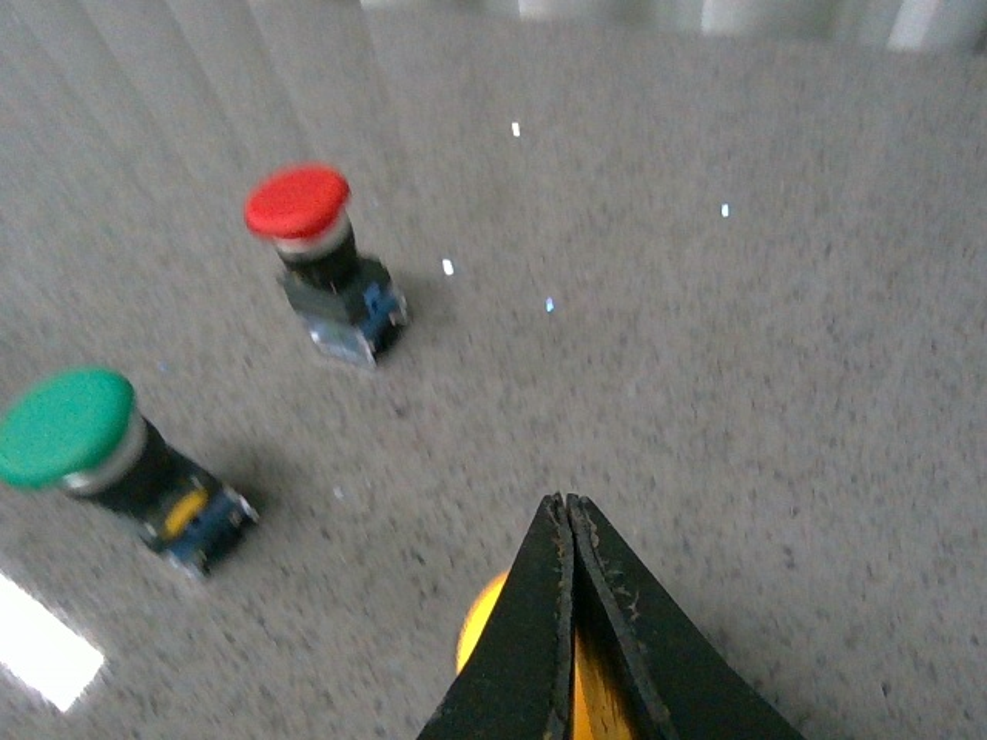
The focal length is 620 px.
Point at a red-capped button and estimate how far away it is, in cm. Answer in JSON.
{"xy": [296, 204], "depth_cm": 20.7}
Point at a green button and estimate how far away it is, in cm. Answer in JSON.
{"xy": [64, 427], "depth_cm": 16.1}
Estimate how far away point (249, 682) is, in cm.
18.6
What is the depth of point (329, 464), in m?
0.229
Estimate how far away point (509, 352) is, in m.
0.250
